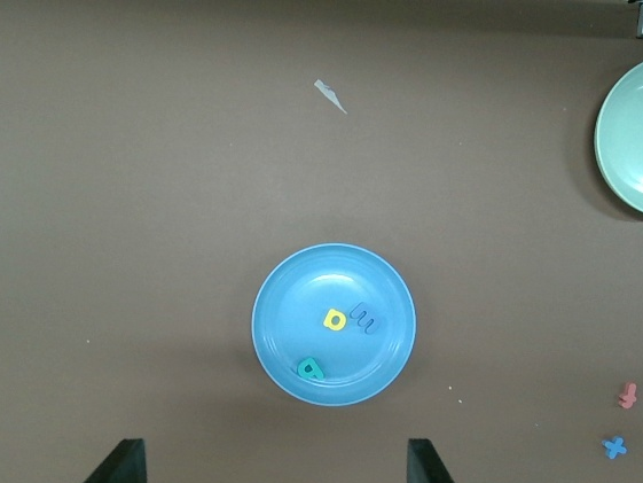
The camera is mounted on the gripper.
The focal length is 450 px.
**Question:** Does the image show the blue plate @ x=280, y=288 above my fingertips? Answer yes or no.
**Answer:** yes

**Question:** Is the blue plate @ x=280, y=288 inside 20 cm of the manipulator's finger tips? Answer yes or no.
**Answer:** no

